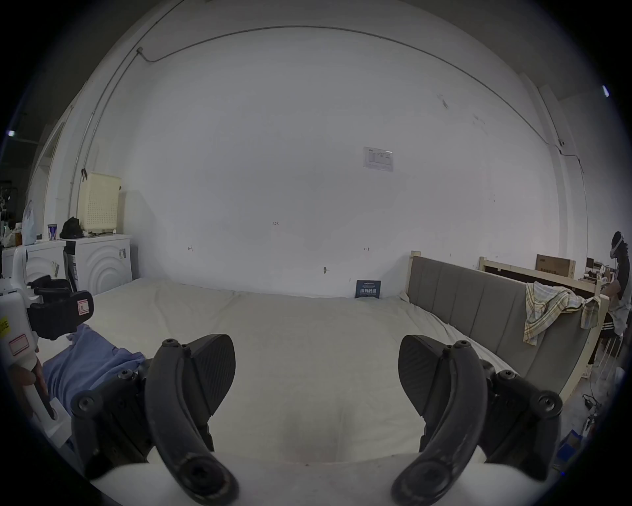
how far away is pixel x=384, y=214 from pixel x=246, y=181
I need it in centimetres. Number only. 96.9
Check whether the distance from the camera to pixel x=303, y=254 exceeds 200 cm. No.
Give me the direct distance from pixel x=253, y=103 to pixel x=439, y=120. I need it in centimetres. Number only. 156.5
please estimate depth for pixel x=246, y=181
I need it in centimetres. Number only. 114.3
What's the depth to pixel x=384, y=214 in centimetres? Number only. 120.7
